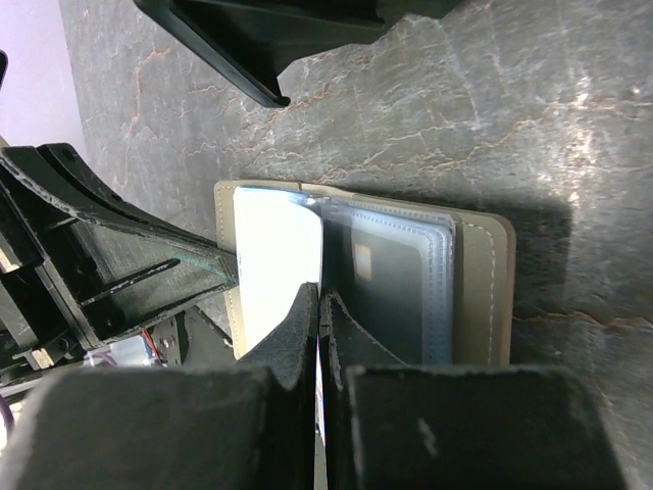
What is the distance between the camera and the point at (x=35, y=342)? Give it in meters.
about 0.179m
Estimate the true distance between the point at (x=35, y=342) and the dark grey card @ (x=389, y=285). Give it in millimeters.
about 162mm
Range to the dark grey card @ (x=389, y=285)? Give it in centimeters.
about 13.3cm
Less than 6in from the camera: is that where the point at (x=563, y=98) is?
yes
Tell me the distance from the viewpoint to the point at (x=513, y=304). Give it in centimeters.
about 11.0cm
